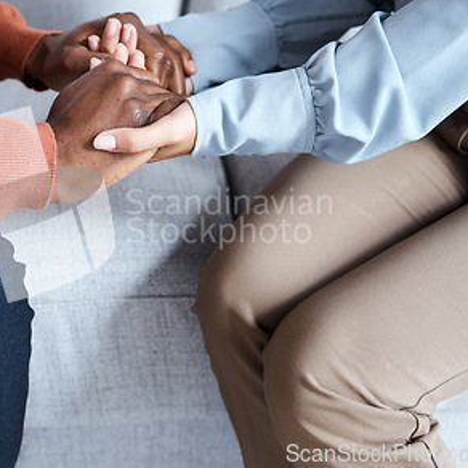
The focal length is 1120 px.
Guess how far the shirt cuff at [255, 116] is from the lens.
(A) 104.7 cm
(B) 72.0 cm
(A) 104.7 cm
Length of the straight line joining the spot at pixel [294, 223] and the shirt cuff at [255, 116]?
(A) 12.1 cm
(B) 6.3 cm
(A) 12.1 cm
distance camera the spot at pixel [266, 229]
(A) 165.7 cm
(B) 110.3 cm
(B) 110.3 cm
